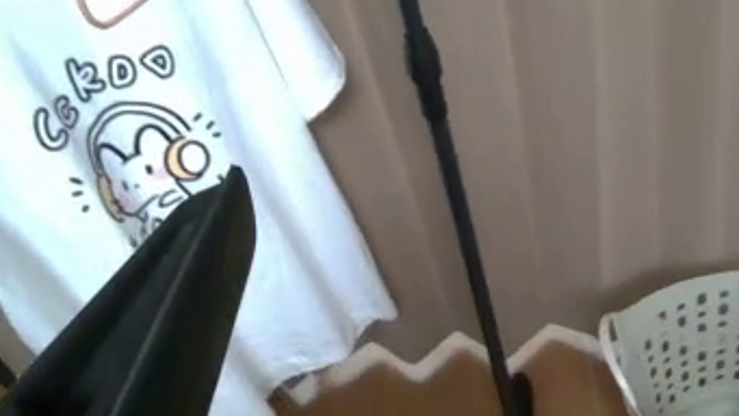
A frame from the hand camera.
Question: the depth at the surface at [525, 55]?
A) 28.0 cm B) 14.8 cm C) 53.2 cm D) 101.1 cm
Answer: D

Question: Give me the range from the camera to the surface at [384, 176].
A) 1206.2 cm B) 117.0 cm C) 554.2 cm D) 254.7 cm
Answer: B

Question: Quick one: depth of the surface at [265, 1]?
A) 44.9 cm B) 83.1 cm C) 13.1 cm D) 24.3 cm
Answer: B

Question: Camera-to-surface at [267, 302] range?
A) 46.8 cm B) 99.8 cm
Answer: B

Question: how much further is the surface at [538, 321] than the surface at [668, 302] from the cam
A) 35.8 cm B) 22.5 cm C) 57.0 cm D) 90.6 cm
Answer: A

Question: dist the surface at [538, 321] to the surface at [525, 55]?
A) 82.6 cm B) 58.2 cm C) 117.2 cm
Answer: B

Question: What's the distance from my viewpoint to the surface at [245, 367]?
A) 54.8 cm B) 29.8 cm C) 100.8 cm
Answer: C

